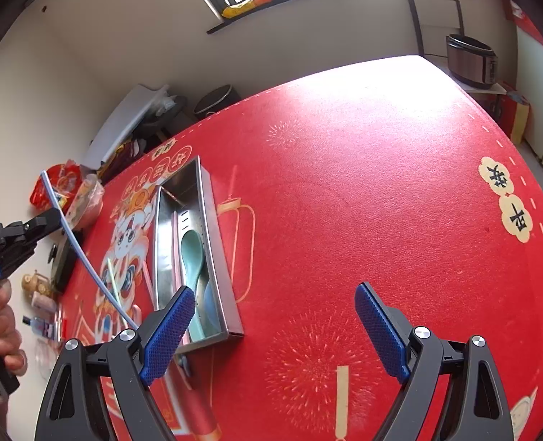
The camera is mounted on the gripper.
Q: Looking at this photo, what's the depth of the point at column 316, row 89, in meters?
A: approximately 0.374 m
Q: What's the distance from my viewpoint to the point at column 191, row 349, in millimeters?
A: approximately 171 mm
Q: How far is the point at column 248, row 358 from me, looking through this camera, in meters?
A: approximately 0.185 m
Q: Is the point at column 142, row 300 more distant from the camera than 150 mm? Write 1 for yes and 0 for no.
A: 1
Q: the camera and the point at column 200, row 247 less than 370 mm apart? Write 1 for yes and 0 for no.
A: 1
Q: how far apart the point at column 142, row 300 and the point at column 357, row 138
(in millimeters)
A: approximately 394 mm
